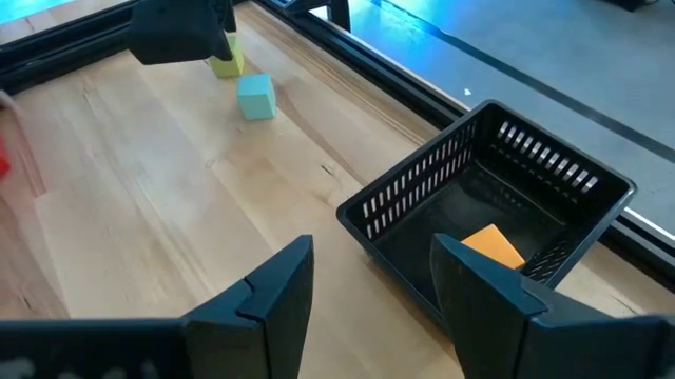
<question>Which way, right or left, should the robot turn its wrist to bring the black bin @ (496, 195) to the middle of the picture?</question>
<answer>Right.</answer>
<question>Pushing the orange block @ (493, 244) from its left side in the image, would it travel toward the middle or the edge of the photo?</question>
<answer>The edge.</answer>
<question>Imagine wiping the image blank with a sideways stroke beginning at the left border. Does the orange block @ (493, 244) vanish ahead of the centre point?</question>
<answer>No.</answer>
